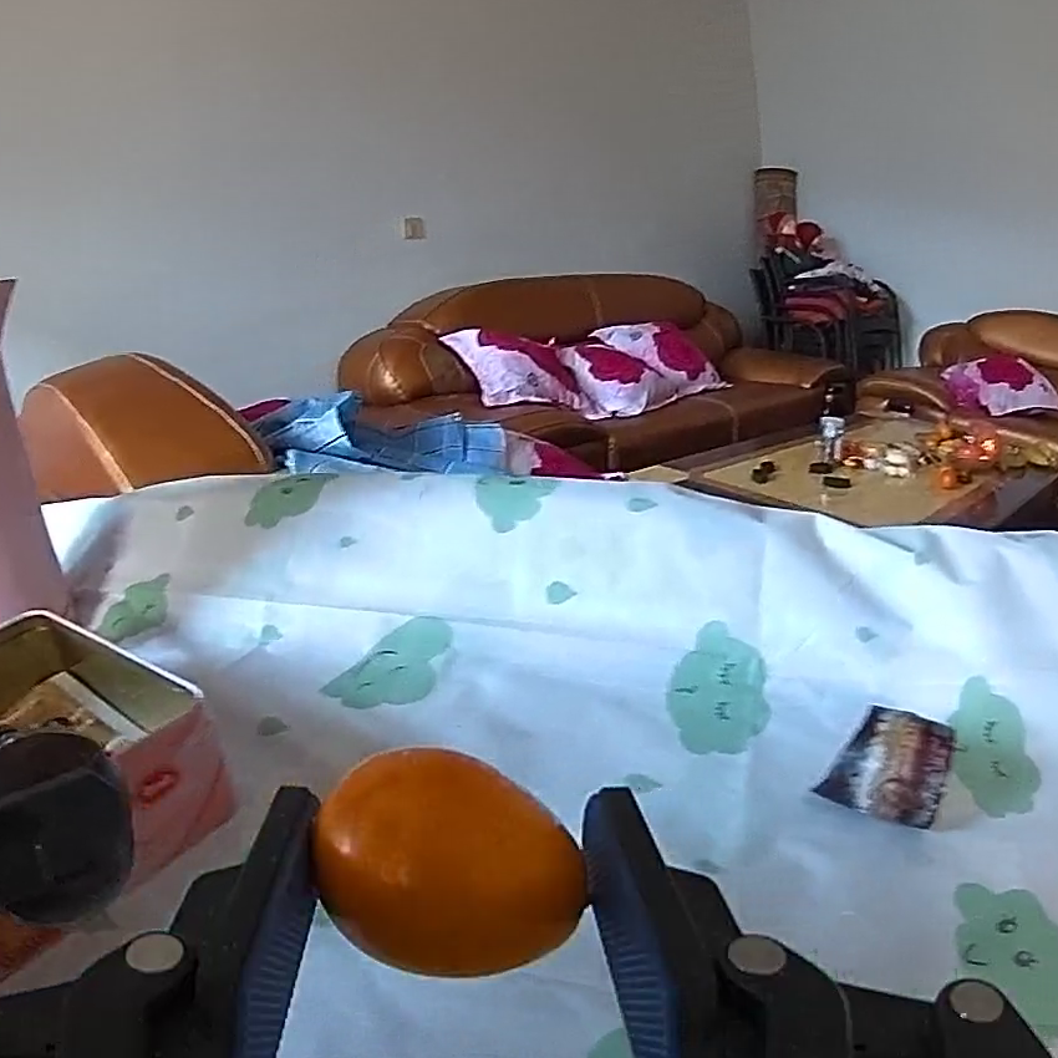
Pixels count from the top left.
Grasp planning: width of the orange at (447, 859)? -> around 1.5 inches
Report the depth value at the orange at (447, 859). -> around 3.9 inches
